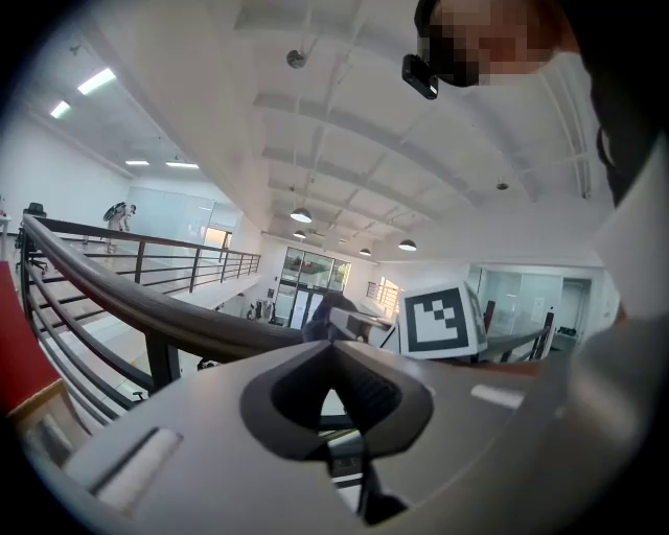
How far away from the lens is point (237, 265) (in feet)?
15.415

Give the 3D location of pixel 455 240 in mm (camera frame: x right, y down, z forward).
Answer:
(3338, -752, 3696)

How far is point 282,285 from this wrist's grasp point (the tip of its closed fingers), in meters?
7.308

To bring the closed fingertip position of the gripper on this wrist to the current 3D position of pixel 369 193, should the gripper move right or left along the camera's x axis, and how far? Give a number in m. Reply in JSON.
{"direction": "right", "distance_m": 1.034}

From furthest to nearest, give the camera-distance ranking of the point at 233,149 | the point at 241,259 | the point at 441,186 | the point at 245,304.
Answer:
the point at 245,304 > the point at 241,259 > the point at 441,186 > the point at 233,149

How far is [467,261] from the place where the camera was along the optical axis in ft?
11.076

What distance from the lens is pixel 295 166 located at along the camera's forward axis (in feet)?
11.374

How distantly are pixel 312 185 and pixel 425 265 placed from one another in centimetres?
454.1

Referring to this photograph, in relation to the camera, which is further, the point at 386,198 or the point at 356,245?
the point at 356,245

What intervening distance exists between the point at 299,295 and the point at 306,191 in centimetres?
445.2

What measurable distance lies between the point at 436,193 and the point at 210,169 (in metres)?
4.860

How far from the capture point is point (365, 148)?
2737 mm

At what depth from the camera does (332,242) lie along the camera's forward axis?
21.152ft

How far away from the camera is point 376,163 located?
3053mm

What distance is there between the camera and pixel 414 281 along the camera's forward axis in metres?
5.299

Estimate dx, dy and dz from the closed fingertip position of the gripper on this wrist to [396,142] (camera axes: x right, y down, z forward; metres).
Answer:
(1.137, -2.331, 2.207)

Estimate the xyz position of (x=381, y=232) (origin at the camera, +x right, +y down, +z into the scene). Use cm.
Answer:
(204.5, -153.8, 655.8)

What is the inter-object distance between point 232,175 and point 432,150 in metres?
3.837

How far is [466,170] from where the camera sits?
7.603 feet

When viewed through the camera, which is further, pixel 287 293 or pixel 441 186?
pixel 287 293

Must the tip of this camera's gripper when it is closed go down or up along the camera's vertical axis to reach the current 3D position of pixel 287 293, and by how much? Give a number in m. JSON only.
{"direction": "down", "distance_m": 1.091}

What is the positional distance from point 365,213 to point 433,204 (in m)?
2.193

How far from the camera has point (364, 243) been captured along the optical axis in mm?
7450

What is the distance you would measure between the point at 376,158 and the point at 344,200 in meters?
2.111

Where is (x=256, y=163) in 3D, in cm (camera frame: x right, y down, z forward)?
(-189.0, -258.9, 327.5)

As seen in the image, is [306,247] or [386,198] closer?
[386,198]

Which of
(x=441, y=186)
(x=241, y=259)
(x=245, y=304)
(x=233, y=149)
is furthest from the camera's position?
(x=245, y=304)
